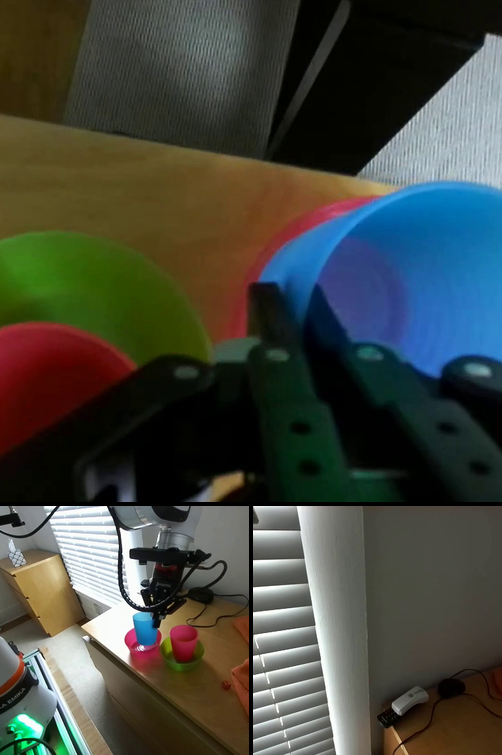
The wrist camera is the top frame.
- Q: distance between point column 313, row 330 and point column 367, row 153 in centimetres?
- 59.1 centimetres
- Q: distance between point column 73, row 109 and the blue cup at column 487, row 277 in centimetres?
- 100.0 centimetres
- Q: distance between point column 72, row 244 and point column 0, row 22 in centimetres?
- 104.1 centimetres
- Q: distance between point column 65, row 74 and point column 331, row 350 in centimetres?
- 107.7 centimetres
- Could you estimate how far the blue cup at column 487, row 277 is from the camera in centimetres?
- 20.1 centimetres
- Who is nearer to the camera, point column 0, row 22 or point column 72, row 244?
- point column 72, row 244
- Guess how far point column 65, row 74 is from the lens. Answer in centimetres.
- 110.6 centimetres
- Less than 20 centimetres between the lens and point column 331, row 350?
- yes
